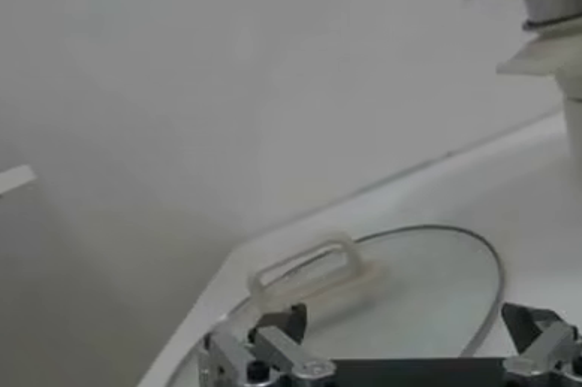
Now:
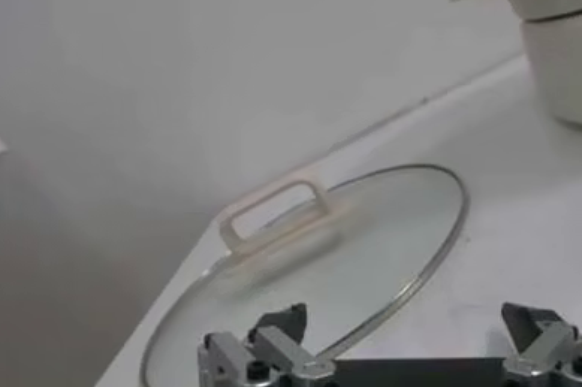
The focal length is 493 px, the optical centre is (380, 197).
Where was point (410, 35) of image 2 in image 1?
[442, 90]
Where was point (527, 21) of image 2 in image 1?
[573, 100]
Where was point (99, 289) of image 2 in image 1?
[106, 317]
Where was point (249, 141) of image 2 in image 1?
[272, 181]
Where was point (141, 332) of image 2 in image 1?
[154, 377]
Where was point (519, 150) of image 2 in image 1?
[556, 224]
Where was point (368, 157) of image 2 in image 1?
[394, 210]
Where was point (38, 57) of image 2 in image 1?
[74, 85]
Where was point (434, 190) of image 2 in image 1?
[467, 258]
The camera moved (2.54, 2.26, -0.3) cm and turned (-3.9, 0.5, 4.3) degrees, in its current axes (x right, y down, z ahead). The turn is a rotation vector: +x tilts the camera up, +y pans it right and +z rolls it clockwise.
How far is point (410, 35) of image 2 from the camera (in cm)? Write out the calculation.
Match in image 1: (442, 90)
Lens distortion: small
With the camera's turn undone = (442, 90) rotated by (3.9, -0.5, -4.3) degrees = (429, 50)
Parallax in x = 429 − 410 = 19 px
Pixels from centre = 429 − 380 = 49 px
Depth = (focal length × move right − pixels from centre × move ahead) / parallax = (493 × 2.54 − 49 × (-0.3)) / 19 = (1252.22 − (-14.7)) / 19 = 1266.92 / 19 = 66.7 cm
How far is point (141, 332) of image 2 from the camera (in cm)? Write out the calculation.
Match in image 1: (154, 377)
Lens distortion: small
With the camera's turn undone = (154, 377) rotated by (3.9, -0.5, -4.3) degrees = (167, 357)
Parallax in x = 167 − 141 = 26 px
Pixels from centre = 167 − 380 = -213 px
Depth = (focal length × move right − pixels from centre × move ahead) / parallax = (493 × 2.54 − (-213) × (-0.3)) / 26 = (1252.22 − 63.9) / 26 = 1188.32 / 26 = 45.7 cm
